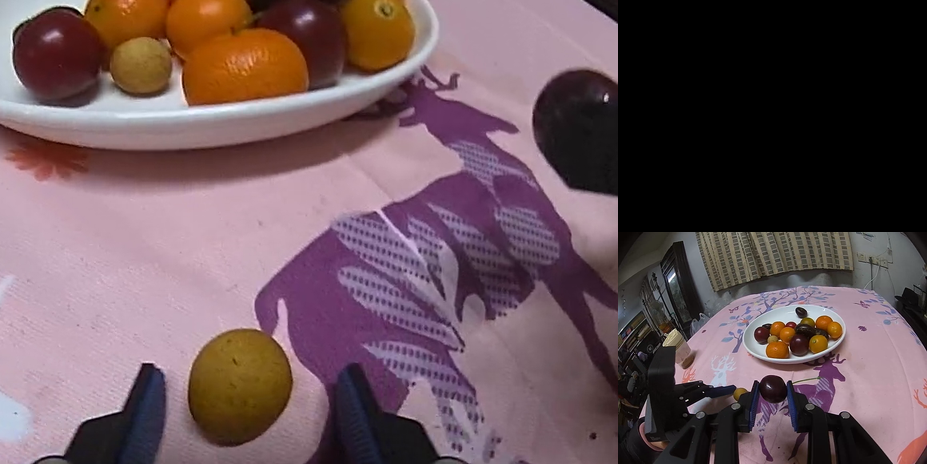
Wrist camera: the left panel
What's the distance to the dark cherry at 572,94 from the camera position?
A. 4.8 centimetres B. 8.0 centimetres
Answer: B
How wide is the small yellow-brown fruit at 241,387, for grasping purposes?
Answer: 2.7 centimetres
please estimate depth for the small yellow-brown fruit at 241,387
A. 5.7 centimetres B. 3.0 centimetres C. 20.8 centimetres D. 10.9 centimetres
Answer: D
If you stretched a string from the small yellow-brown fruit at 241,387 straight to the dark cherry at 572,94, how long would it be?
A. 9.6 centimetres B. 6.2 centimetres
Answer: A
